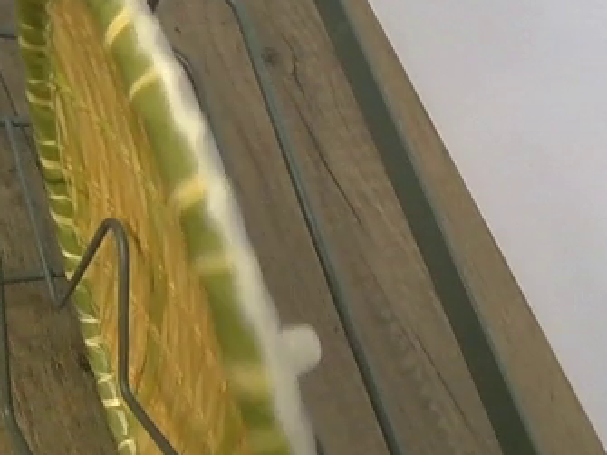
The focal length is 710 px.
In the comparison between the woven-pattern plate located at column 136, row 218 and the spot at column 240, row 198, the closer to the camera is the woven-pattern plate located at column 136, row 218.
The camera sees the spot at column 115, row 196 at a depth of six inches.
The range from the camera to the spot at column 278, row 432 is three inches.
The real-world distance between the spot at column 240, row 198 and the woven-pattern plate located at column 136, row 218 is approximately six inches.
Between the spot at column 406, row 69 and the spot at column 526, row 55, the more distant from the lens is the spot at column 406, row 69.
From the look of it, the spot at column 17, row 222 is ten inches from the camera.
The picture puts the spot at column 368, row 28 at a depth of seventeen inches.
